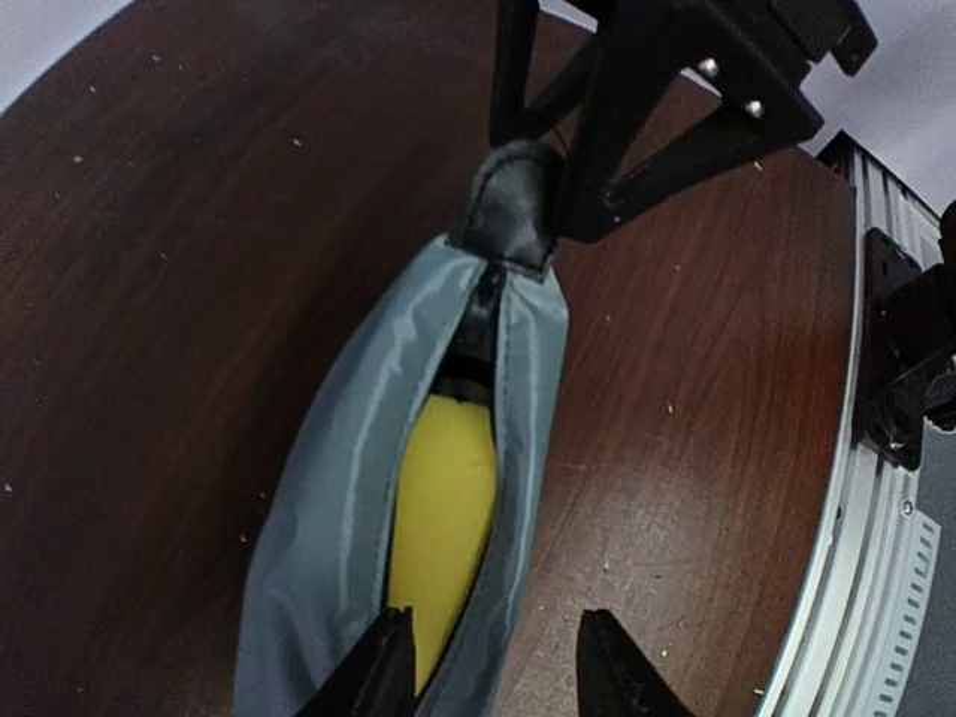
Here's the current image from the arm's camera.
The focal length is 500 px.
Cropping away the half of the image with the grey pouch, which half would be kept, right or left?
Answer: Right.
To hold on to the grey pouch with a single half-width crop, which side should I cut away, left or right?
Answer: Right.
